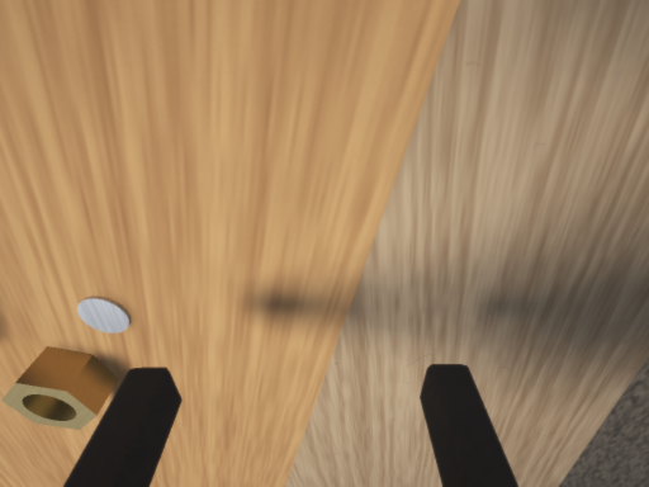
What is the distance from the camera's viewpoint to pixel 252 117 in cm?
10.0

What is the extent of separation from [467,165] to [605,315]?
0.332ft

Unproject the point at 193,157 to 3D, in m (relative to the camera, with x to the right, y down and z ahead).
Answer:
(-0.043, -0.028, 0.107)

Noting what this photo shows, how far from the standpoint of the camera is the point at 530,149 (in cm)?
10.3

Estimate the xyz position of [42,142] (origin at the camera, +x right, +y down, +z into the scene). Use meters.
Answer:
(-0.091, -0.033, 0.106)

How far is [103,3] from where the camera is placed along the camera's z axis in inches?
3.33

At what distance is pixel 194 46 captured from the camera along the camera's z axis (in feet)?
0.293

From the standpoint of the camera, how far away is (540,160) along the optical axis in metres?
0.105

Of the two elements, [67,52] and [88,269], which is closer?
[67,52]

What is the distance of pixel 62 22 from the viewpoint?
0.286ft

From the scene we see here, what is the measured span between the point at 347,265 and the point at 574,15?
0.098 m

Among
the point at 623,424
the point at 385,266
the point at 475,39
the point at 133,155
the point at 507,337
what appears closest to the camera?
the point at 475,39

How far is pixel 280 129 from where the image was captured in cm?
10.1

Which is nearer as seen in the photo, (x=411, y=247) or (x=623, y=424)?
(x=411, y=247)

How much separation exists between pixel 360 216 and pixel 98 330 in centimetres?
13.9

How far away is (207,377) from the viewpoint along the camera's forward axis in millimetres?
179

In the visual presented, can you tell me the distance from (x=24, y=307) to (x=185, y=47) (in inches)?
5.66

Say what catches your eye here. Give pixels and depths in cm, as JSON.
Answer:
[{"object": "coin", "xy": [104, 315], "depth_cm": 14.9}, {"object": "nut", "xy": [65, 383], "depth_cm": 15.6}]
